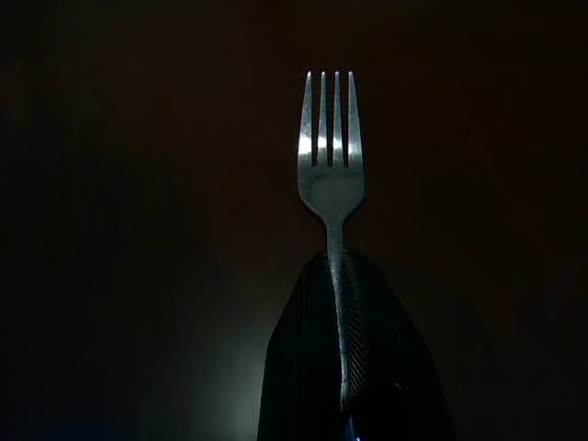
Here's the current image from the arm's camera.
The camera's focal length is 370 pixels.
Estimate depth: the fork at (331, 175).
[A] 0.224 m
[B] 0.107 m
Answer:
B
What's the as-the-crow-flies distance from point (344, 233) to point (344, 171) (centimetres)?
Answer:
1.9 cm
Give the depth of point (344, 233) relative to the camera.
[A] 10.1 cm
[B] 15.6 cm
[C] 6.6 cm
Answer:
A
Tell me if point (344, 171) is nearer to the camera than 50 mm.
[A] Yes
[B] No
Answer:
B
